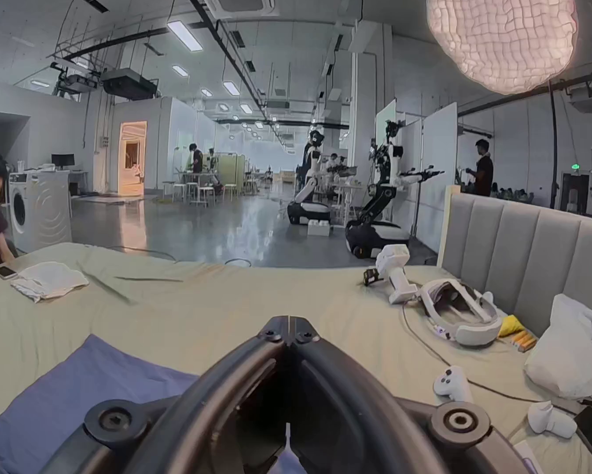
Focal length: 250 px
What's the z-distance of the surface at (168, 77) from the camera? Tell me briefly.
About 18.5 feet from the camera.

What's the z-distance of the surface at (332, 83) from the camera? Tell me briefly.
About 20.2 feet from the camera.

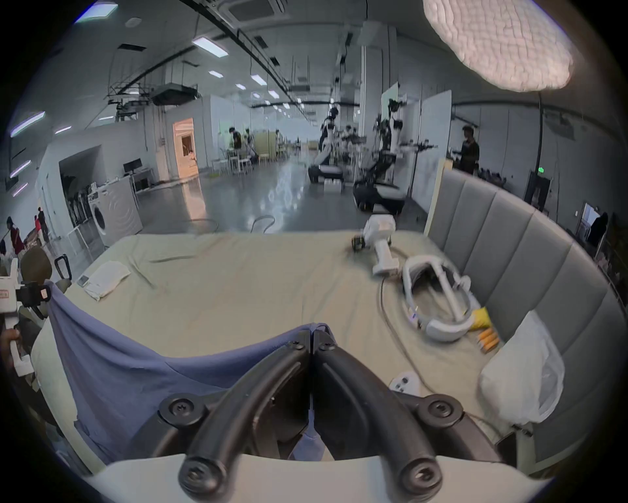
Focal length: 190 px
What's the z-distance of the surface at (171, 222) from the camera? Tell me briefly.
About 7.1 feet from the camera.

What's the z-distance of the surface at (407, 152) from the camera? Tell me briefly.
About 6.1 feet from the camera.

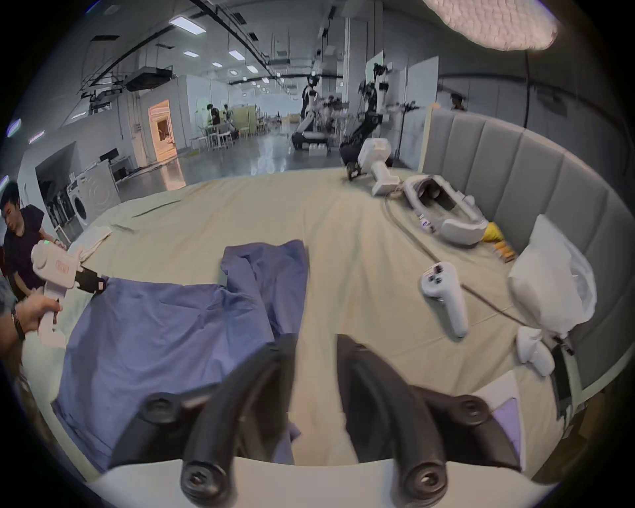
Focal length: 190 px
What's the z-distance of the surface at (250, 101) from the camera? Tell me briefly.
About 14.4 feet from the camera.

What's the z-distance of the surface at (334, 385) from the camera? Tell me briefly.
About 0.6 feet from the camera.

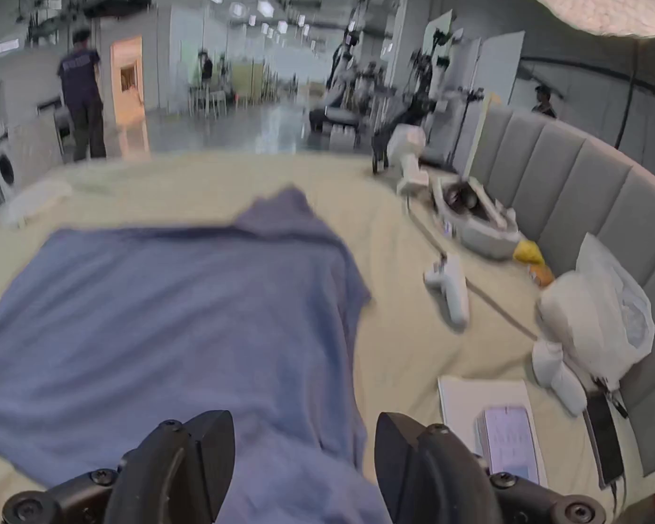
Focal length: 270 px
What's the z-distance of the surface at (407, 320) from the camera? Tell me briefly.
About 1.1 feet from the camera.

What's the z-distance of the surface at (468, 342) from the camera? Tell me briefly.
About 1.1 feet from the camera.

